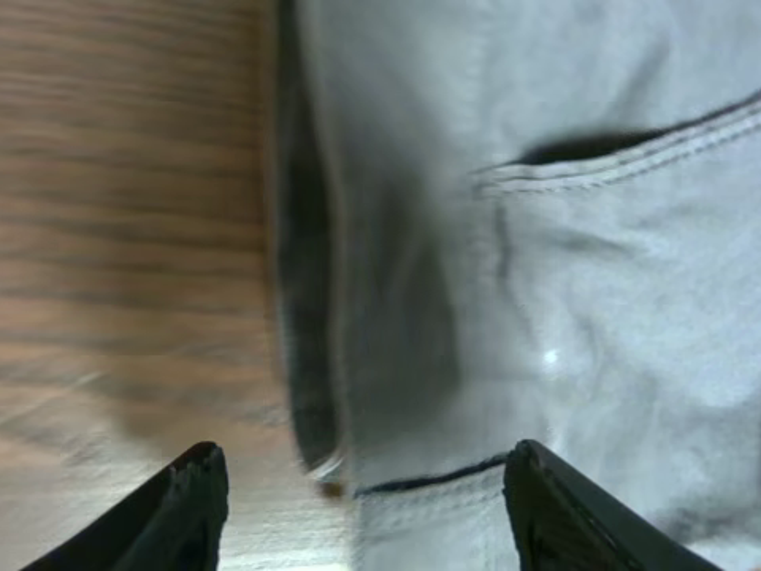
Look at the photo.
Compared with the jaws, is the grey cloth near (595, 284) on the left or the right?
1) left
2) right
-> 2) right
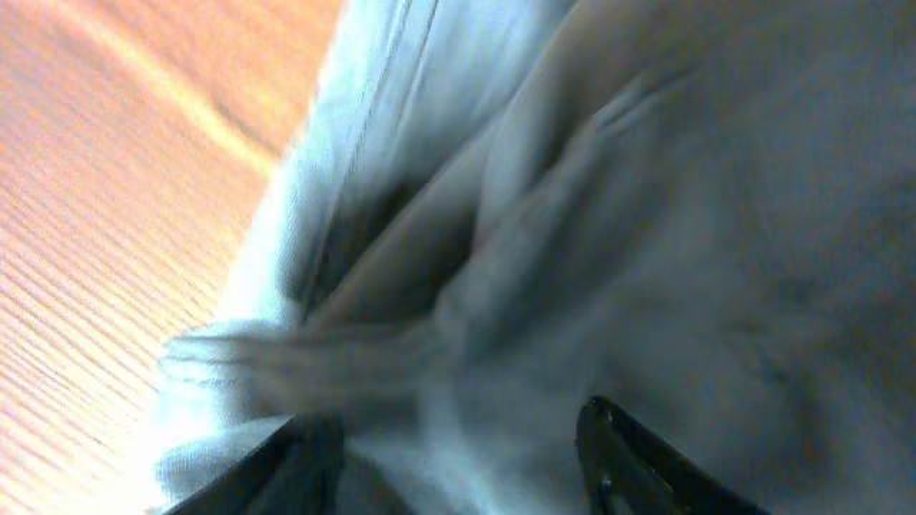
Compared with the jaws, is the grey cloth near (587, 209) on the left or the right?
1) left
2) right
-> 2) right
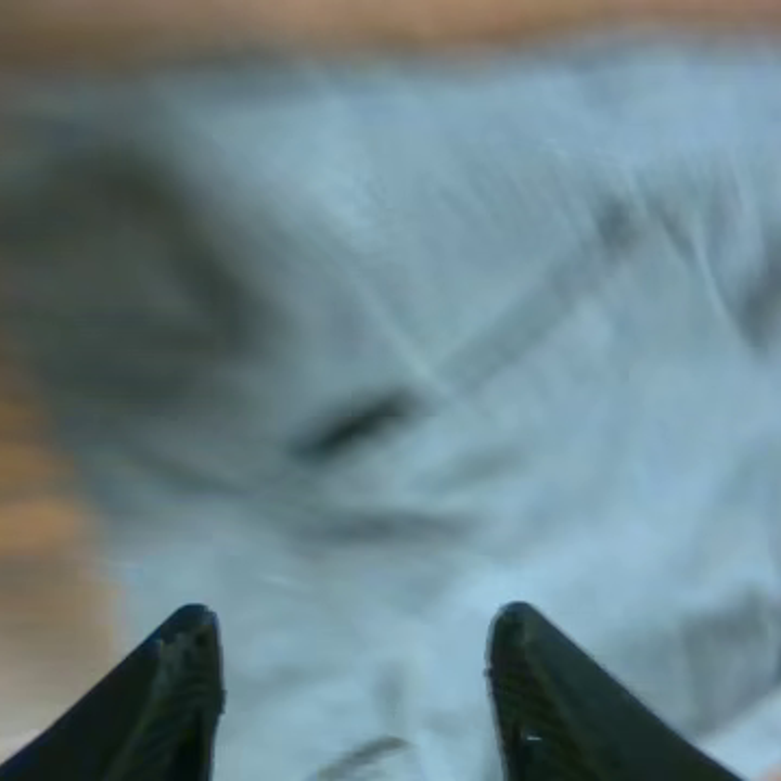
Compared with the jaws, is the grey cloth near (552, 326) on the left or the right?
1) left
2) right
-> 2) right
